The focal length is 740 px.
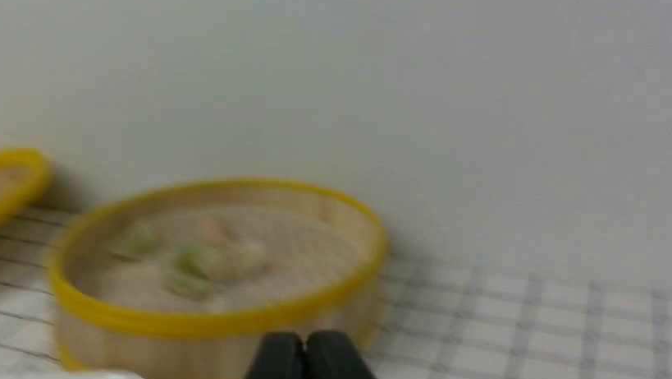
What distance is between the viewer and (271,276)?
55.3 centimetres

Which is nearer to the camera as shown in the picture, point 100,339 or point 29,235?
point 100,339

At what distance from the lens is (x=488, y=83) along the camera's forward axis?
57.6 centimetres

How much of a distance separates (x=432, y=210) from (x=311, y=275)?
136mm

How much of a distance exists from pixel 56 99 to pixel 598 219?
19.22 inches

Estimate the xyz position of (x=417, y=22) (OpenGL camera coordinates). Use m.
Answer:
(0.061, 0.126, -0.571)

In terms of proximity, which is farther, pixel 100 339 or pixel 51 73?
pixel 51 73

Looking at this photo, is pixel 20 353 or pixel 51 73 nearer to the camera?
pixel 20 353

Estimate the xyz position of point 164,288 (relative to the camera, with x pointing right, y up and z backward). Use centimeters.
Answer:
(-12.7, -7.4, -54.2)

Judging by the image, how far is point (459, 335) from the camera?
22.24 inches

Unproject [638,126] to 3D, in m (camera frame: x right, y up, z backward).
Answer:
(0.219, 0.046, -0.562)

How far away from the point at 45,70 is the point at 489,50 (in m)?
0.40

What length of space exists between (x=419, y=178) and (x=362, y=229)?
7.4 cm

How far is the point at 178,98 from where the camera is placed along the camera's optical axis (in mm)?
650

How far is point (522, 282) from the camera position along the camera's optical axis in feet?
2.06

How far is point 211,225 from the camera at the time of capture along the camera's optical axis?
62.0cm

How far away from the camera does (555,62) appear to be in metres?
0.56

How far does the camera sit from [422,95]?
592 mm

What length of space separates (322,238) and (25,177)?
0.30 meters

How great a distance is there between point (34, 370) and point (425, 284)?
315 mm

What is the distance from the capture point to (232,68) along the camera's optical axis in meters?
0.62
